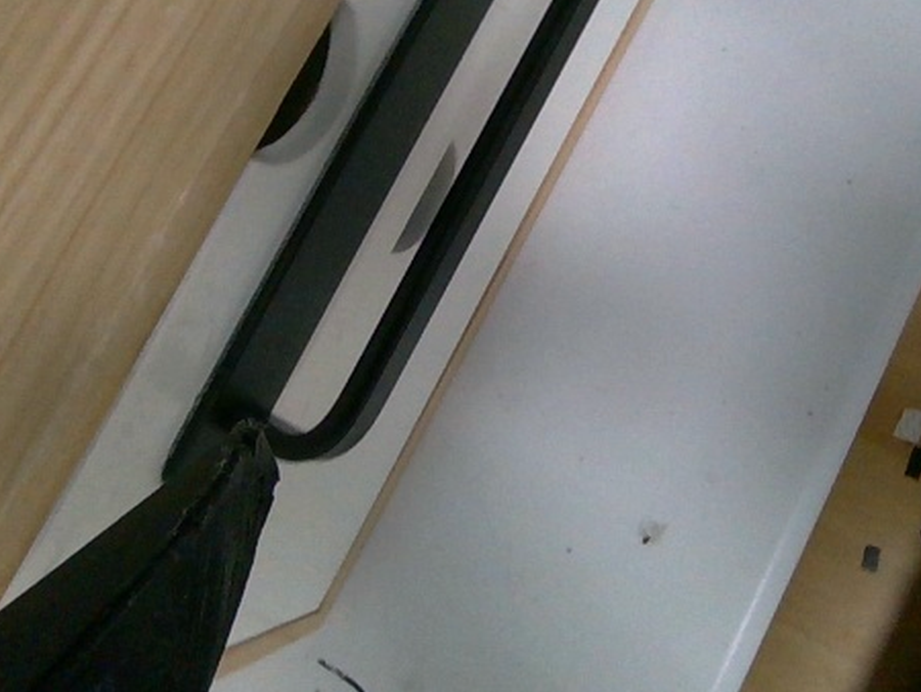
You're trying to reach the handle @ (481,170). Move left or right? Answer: left
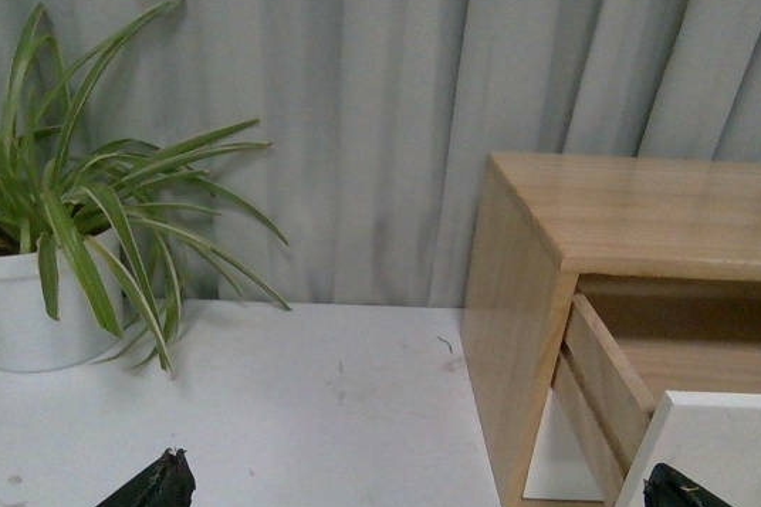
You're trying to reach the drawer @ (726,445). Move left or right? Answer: right
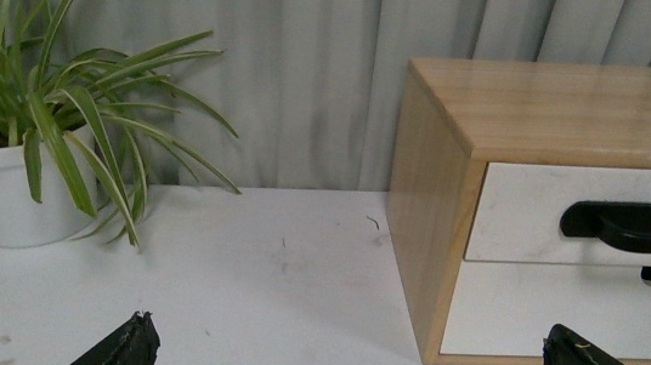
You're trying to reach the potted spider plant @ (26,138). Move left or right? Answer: left
